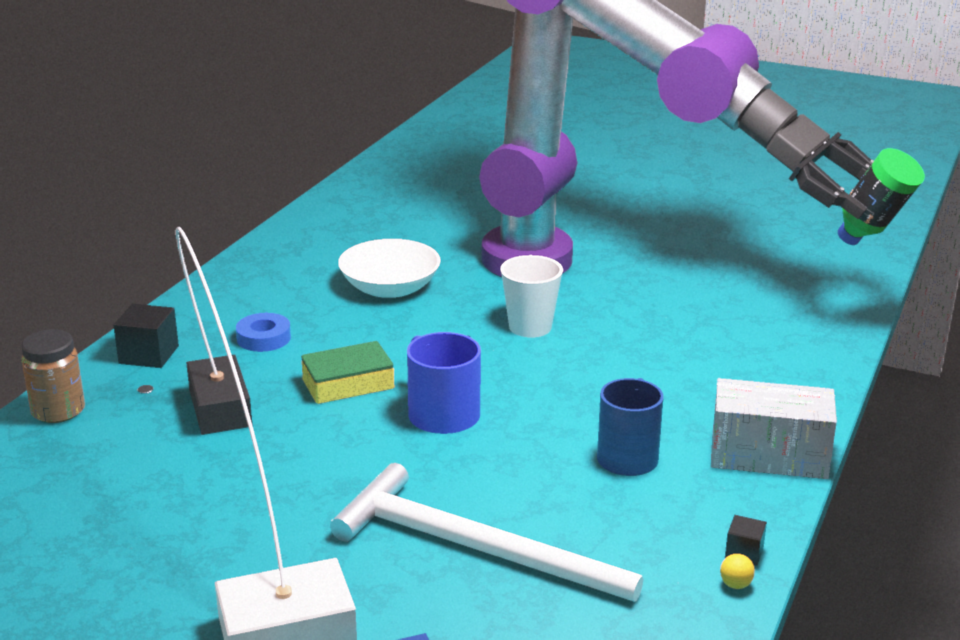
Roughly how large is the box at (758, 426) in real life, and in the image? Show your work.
Physical size: about 12.6 cm
Edges: (713, 422), (834, 434)
Size in the image = sqrt((834 - 713)^2 + (434 - 422)^2) = 122 px
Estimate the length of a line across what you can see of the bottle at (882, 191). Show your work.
Physical size: about 12.9 cm
Edges: (845, 241), (909, 156)
Size in the image = sqrt((909 - 845)^2 + (241 - 156)^2) = 106 px
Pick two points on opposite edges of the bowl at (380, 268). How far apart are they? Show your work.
Physical size: about 12.9 cm
Edges: (340, 268), (436, 268)
Size in the image = 436 - 340 = 96 px
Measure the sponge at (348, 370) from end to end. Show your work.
Physical size: about 10.6 cm
Edges: (303, 380), (392, 362)
Size in the image = sqrt((392 - 303)^2 + (380 - 362)^2) = 91 px
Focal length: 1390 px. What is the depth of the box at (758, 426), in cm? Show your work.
Distance = focal length * physical size / size in the image = 1390 * 12.6 / 122 = 143.6 cm
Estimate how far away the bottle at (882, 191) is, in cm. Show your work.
Distance = focal length * physical size / size in the image = 1390 * 12.9 / 106 = 169.2 cm
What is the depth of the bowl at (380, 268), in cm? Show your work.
Distance = focal length * physical size / size in the image = 1390 * 12.9 / 96 = 186.8 cm
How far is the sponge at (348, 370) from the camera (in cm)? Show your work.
Distance = focal length * physical size / size in the image = 1390 * 10.6 / 91 = 161.9 cm
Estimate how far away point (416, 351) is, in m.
1.58
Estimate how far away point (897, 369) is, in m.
3.01
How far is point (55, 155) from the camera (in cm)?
409.4
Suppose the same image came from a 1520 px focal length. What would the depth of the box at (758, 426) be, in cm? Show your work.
Distance = focal length * physical size / size in the image = 1520 * 12.6 / 122 = 157.0 cm
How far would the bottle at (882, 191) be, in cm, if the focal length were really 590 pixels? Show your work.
Distance = focal length * physical size / size in the image = 590 * 12.9 / 106 = 71.8 cm
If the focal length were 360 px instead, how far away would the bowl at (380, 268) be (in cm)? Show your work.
Distance = focal length * physical size / size in the image = 360 * 12.9 / 96 = 48.4 cm
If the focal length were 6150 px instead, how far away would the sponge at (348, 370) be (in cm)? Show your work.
Distance = focal length * physical size / size in the image = 6150 * 10.6 / 91 = 716.4 cm
